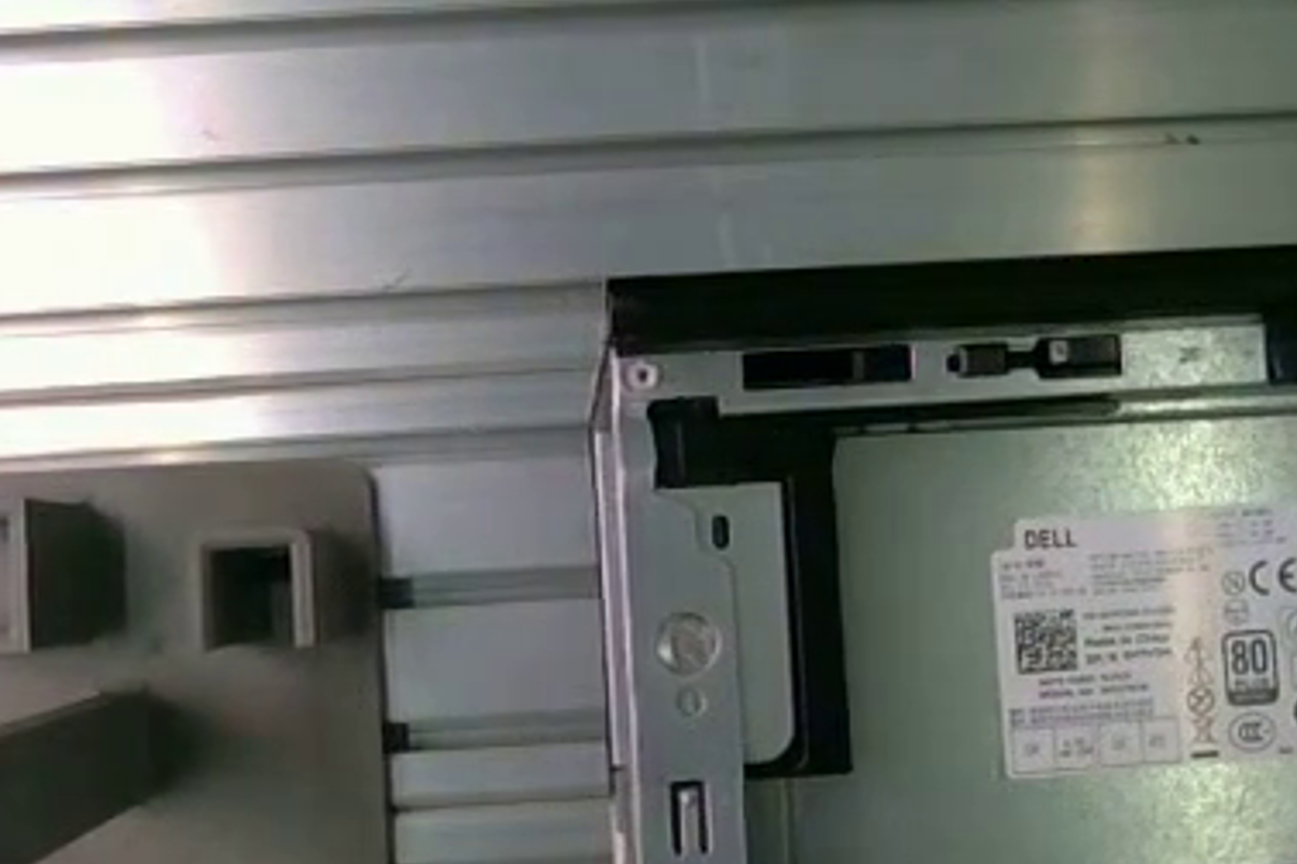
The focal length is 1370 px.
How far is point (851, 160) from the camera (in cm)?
38.8
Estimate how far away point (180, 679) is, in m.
0.37
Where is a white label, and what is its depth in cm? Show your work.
Position in the image: (1216, 628)
Endpoints: (1217, 512), (1234, 756)
Apparent size = √((1234 - 1217)² + (756 - 512)²) = 245 px
Real size ≈ 4.0 cm
Distance from the camera = focal length · real size / apparent size = 1370 · 4.0 / 245 = 22.4 cm
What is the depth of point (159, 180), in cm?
38.3
